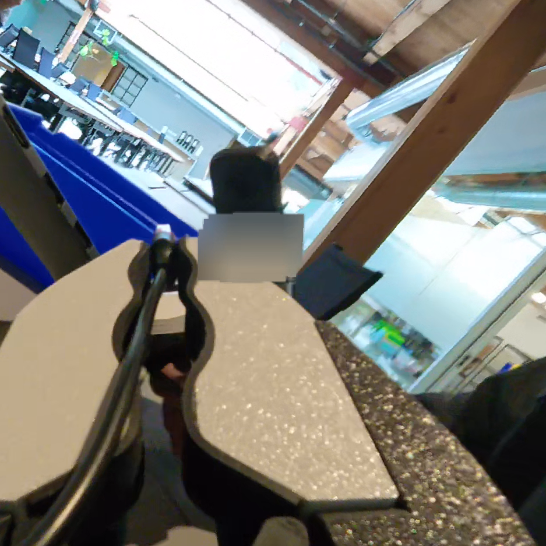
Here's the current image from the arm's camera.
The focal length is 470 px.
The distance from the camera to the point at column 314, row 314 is 114.7 centimetres.
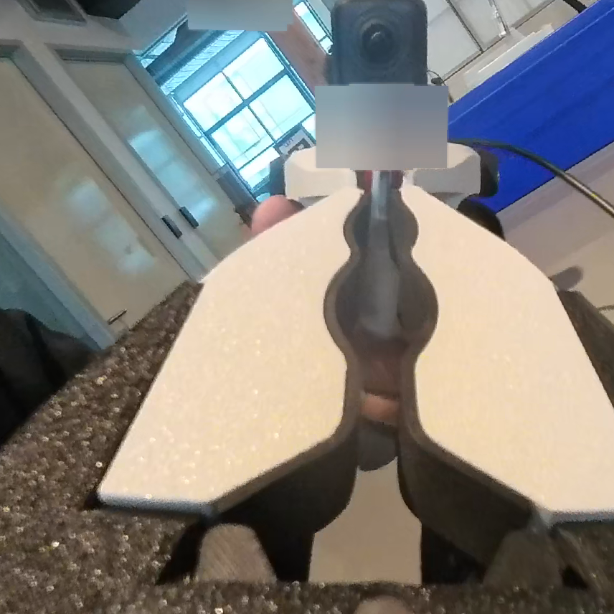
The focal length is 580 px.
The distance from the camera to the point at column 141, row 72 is 437.2 centimetres.
